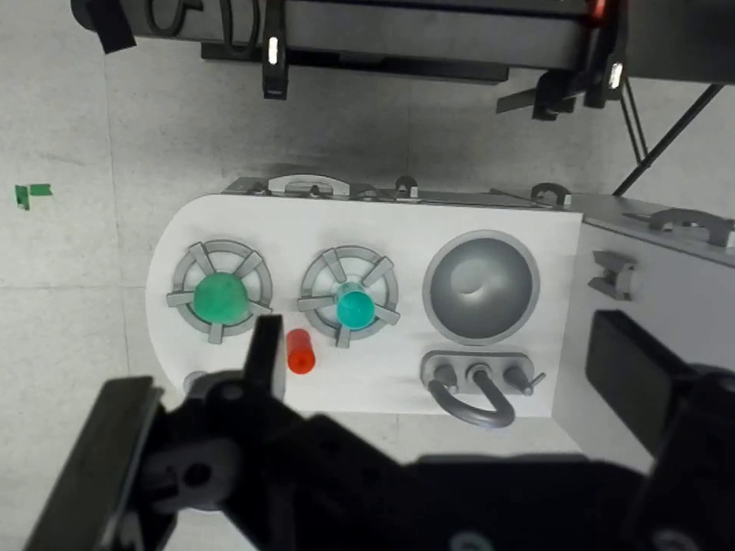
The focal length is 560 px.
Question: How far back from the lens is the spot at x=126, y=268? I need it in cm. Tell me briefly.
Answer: 117.7 cm.

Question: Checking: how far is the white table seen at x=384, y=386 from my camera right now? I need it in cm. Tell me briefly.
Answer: About 78.8 cm.

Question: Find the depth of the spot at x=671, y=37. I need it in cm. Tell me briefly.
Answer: Approximately 47.9 cm.

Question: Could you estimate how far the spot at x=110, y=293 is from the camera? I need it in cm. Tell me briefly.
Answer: I'd estimate 118.6 cm.

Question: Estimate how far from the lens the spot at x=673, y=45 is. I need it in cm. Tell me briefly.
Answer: That's 48.1 cm.

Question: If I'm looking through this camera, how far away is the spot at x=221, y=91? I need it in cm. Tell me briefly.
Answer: 111.6 cm.

